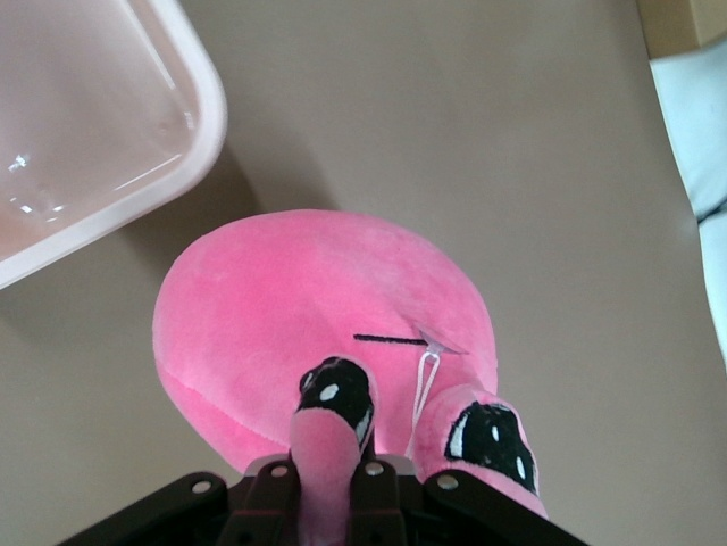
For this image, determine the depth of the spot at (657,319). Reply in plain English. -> Seen from the camera, the spot at (657,319) lies at a depth of 56.1 cm.
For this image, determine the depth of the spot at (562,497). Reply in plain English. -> Seen from the camera, the spot at (562,497) lies at a depth of 58.9 cm.
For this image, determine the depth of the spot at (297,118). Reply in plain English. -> Seen from the camera, the spot at (297,118) lies at a depth of 41.2 cm.
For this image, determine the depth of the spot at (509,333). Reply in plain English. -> Seen from the camera, the spot at (509,333) lies at a depth of 51.4 cm.
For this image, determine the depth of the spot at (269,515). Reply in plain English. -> Seen from the camera, the spot at (269,515) lies at a depth of 9.2 cm.
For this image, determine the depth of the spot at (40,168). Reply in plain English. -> Seen from the camera, the spot at (40,168) lies at a depth of 37.1 cm.
